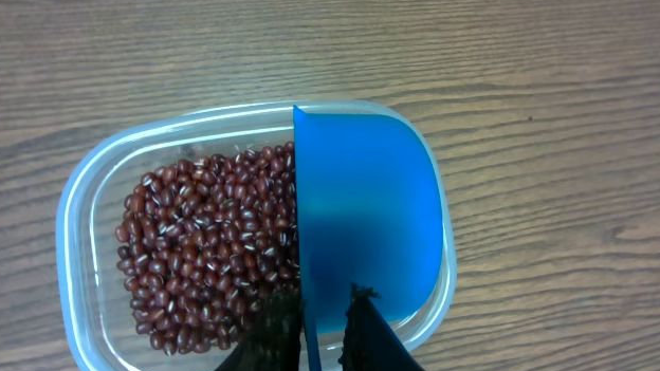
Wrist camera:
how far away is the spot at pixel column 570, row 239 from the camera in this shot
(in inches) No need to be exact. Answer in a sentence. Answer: From the viewpoint of this photo, the spot at pixel column 570, row 239 is 10 inches away.
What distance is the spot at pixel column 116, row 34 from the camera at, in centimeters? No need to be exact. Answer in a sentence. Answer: In camera coordinates, the spot at pixel column 116, row 34 has a depth of 21 centimeters.
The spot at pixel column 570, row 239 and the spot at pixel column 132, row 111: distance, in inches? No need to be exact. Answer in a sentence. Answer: The vector from the spot at pixel column 570, row 239 to the spot at pixel column 132, row 111 has a length of 12 inches.
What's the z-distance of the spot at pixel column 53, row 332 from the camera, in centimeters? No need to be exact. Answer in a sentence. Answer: In this image, the depth of the spot at pixel column 53, row 332 is roughly 19 centimeters.
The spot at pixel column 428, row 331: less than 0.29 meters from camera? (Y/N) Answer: Y.
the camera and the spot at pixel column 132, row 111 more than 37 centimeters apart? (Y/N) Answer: N.
